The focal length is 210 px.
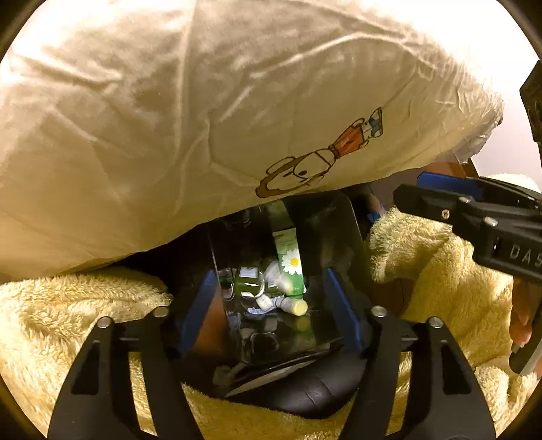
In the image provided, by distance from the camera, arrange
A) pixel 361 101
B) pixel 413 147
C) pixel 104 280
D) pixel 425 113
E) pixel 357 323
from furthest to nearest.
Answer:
pixel 413 147 > pixel 104 280 > pixel 425 113 > pixel 361 101 > pixel 357 323

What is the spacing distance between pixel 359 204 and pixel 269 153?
0.369m

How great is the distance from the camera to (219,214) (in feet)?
0.576

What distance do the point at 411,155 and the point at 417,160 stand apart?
0.136 feet

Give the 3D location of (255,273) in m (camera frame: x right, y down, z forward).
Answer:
(-0.031, 0.104, 0.378)

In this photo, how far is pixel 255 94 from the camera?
0.241 feet

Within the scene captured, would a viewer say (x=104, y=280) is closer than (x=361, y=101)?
No

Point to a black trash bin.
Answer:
(349, 237)

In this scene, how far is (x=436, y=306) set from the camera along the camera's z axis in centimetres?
16.1

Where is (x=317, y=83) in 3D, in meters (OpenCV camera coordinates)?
(0.021, -0.061, 0.079)

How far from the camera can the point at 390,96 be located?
10.2cm

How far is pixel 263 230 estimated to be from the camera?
39.3 cm

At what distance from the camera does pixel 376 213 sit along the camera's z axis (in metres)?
0.425

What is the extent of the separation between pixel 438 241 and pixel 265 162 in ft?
0.873

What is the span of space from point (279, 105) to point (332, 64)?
0.032 meters

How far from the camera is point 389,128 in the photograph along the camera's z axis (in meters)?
0.141

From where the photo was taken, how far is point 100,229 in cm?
10.2

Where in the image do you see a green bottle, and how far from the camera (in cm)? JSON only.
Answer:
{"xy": [248, 284], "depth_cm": 37.2}

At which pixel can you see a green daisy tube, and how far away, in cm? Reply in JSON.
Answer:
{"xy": [290, 261], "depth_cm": 38.8}

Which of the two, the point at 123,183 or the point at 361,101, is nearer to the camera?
the point at 123,183
